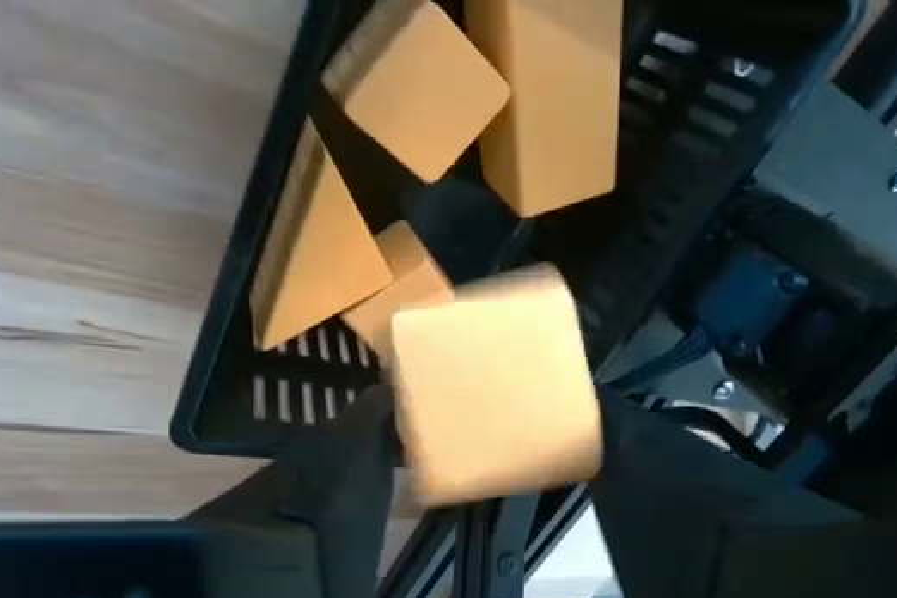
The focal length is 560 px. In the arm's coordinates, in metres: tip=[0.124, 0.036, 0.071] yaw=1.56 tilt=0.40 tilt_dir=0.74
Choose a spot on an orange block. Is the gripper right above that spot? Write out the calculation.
Orange block: pixel (492, 387)
Spot straight below the gripper: (415, 246)
Gap right in the picture ≈ -0.005 m, after correcting for the viewing angle (in raw pixels, the point is right of the landing spot)
Gap up in the picture ≈ 0.016 m, after correcting for the viewing angle (in raw pixels, the point is below the landing spot)
Picture right, in the arm's axes = (cos(yaw), sin(yaw)) = (cos(1.56), sin(1.56)) = (0.011, 1.000)
Picture up, in the arm's axes = (-sin(yaw), cos(yaw)) = (-1.000, 0.011)
Move = gap right × picture right + gap up × picture up = -0.005 × (0.011, 1.000) + 0.016 × (-1.000, 0.011) = (-0.016, -0.005) m
New position = tip + move = (0.124, 0.036) + (-0.016, -0.005) = (0.108, 0.031) m
Distance to move = √((-0.016)² + (-0.005)²) = 0.017 m
Lined up (within 0.02 m)? 0.017 < 0.02, so yes
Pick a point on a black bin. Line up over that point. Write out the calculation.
Black bin: pixel (250, 387)
Spot straight below the gripper: (415, 246)
Gap right in the picture ≈ -0.050 m
Gap up in the picture ≈ -0.025 m
Picture right, in the arm's axes = (cos(yaw), sin(yaw)) = (cos(1.56), sin(1.56)) = (0.011, 1.000)
Picture up, in the arm's axes = (-sin(yaw), cos(yaw)) = (-1.000, 0.011)
Move = gap right × picture right + gap up × picture up = -0.050 × (0.011, 1.000) + (-0.025) × (-1.000, 0.011) = (0.024, -0.050) m
New position = tip + move = (0.124, 0.036) + (0.024, -0.050) = (0.148, -0.014) m
Distance to move = √(0.024² + (-0.050)²) = 0.055 m
Lined up before the move (within 0.02 m)? 0.055 ≥ 0.02, so no
